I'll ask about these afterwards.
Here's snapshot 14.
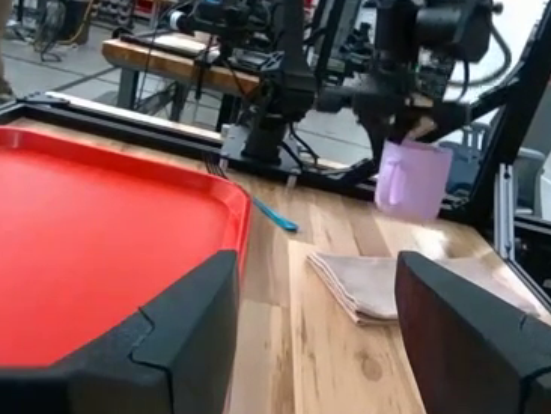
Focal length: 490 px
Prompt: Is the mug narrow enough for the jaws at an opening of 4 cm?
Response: no

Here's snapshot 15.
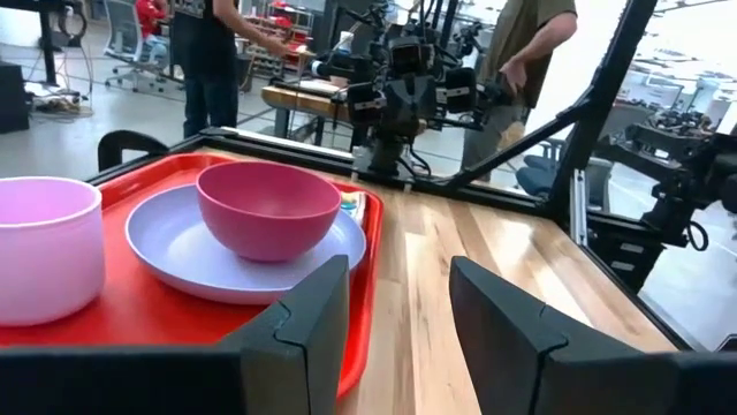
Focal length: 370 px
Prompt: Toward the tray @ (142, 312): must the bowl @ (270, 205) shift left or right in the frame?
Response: left

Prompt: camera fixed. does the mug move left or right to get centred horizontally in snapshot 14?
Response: left

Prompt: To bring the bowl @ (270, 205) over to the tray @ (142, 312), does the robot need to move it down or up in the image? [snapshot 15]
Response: down

